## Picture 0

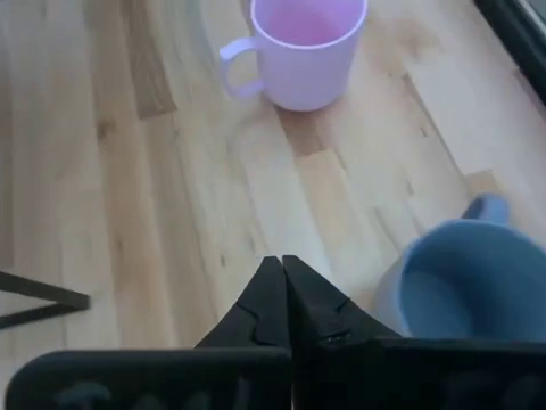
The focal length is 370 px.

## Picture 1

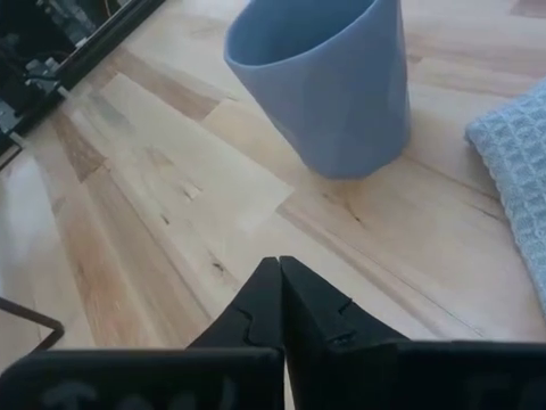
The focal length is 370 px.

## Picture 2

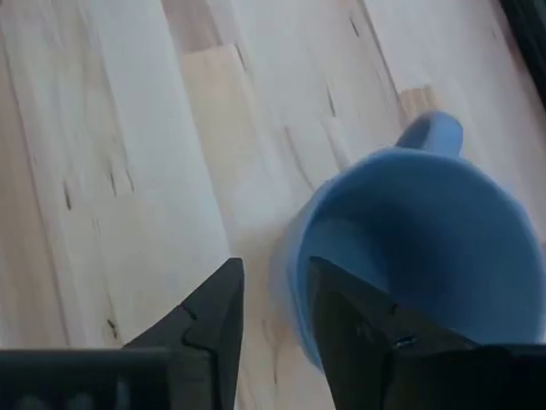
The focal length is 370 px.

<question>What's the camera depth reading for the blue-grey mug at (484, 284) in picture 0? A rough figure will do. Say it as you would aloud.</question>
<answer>Two hundred forty-eight millimetres</answer>
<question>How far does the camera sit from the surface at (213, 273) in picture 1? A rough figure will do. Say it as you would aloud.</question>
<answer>Two hundred thirty-nine millimetres</answer>
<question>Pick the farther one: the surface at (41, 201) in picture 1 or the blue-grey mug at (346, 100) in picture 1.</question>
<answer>The surface at (41, 201) in picture 1</answer>
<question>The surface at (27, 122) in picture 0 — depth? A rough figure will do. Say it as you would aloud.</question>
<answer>Three hundred fifty-six millimetres</answer>
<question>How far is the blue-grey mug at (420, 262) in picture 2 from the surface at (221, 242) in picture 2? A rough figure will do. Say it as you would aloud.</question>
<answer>One hundred four millimetres</answer>
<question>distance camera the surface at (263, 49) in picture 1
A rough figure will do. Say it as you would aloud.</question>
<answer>Two hundred twenty-three millimetres</answer>
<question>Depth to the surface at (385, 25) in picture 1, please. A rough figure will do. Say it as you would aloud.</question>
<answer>One hundred sixty-four millimetres</answer>
